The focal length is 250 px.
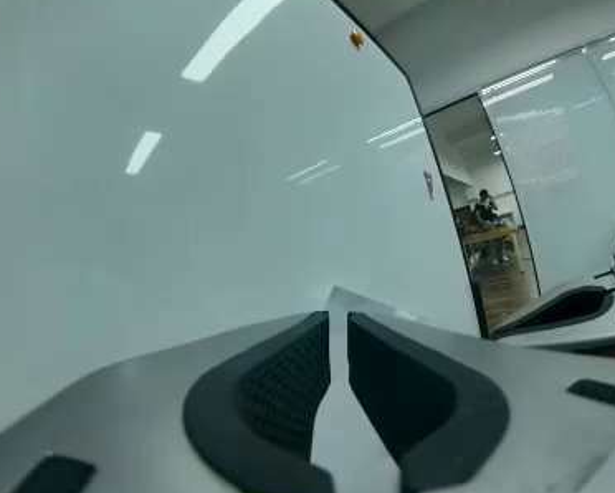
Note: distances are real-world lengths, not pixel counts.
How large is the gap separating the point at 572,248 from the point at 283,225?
2.82 meters

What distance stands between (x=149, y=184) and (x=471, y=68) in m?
2.90

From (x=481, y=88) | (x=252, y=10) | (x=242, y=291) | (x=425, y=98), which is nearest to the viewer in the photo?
(x=242, y=291)

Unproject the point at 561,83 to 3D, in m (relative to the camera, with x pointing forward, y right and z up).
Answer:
(1.249, 2.323, 1.386)

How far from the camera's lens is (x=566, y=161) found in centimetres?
145.2

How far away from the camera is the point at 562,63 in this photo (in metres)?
1.16

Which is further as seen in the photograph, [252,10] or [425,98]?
[425,98]

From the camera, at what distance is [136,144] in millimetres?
92

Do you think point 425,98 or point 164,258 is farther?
point 425,98

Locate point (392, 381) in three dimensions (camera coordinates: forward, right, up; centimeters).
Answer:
(8.4, 2.9, -4.9)

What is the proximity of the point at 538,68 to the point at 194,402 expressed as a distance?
3.00m

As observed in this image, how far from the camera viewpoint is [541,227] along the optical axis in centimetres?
173.7

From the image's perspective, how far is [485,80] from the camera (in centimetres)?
169.1

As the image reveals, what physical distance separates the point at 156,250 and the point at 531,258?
2830mm

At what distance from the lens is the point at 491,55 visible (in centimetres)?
155.4

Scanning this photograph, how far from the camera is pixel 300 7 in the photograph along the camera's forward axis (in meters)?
0.20

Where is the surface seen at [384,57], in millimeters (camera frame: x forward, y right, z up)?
(408, 154, 394)

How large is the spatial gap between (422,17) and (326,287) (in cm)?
320.5

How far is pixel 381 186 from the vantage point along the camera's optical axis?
258mm

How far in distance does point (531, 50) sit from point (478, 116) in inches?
34.72

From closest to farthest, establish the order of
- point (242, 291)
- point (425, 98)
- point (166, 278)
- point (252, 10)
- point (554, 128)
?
point (166, 278) < point (242, 291) < point (252, 10) < point (554, 128) < point (425, 98)

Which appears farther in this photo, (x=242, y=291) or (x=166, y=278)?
(x=242, y=291)

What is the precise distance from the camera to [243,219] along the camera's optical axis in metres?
0.13
